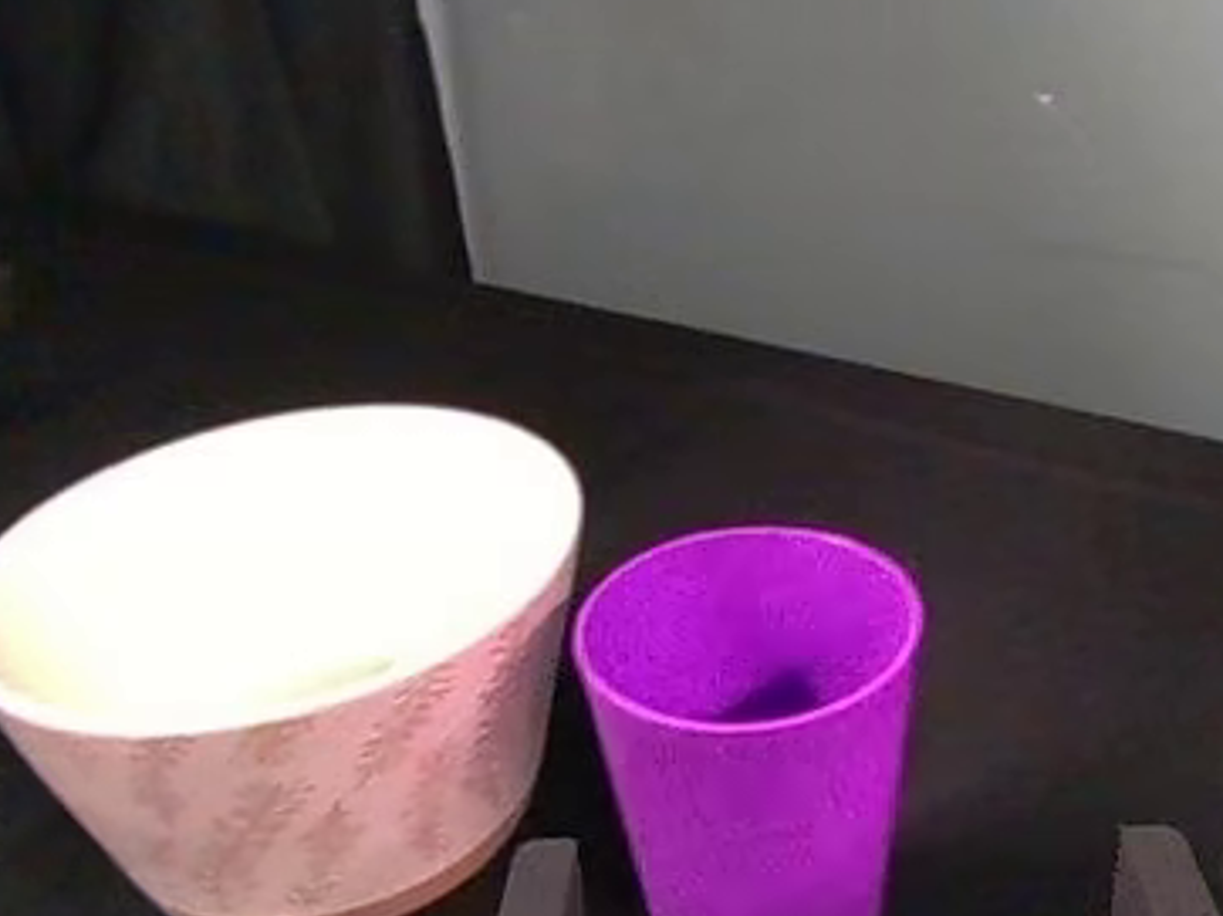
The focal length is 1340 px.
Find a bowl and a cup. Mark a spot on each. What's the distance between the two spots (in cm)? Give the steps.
Bowl: at (319, 758), depth ≈ 24.2 cm
Cup: at (751, 809), depth ≈ 22.7 cm
Offset across the image ≈ 7.9 cm
Depth offset = 24.2 - 22.7 = 1.5 cm
Total distance = √(offset across the image² + depth offset²) = √(7.9² + 1.5²) = 8.0 cm
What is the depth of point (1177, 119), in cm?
72.7
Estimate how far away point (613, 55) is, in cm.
92.0
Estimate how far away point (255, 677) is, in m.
0.348
